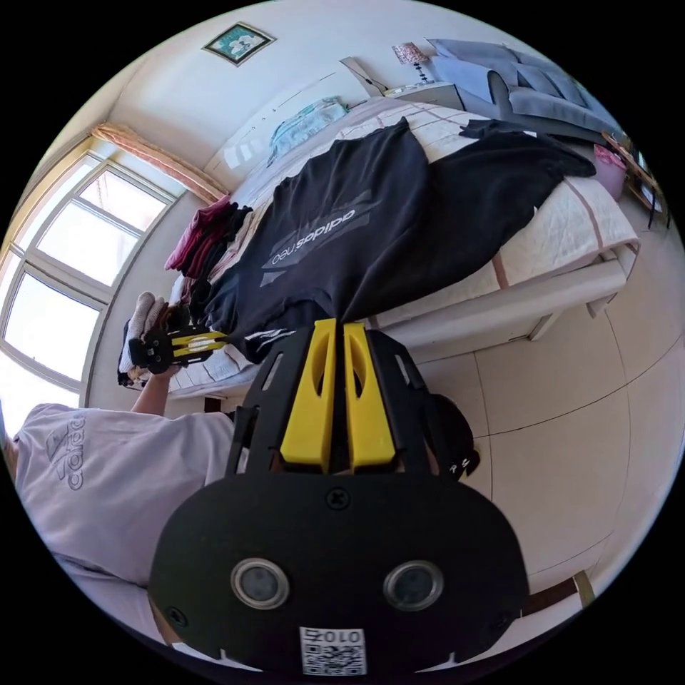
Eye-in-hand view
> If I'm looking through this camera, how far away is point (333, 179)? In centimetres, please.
40.0 cm
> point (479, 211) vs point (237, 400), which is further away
Point (237, 400)
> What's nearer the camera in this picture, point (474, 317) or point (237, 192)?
Point (474, 317)
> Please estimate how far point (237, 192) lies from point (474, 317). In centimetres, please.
234.3 cm
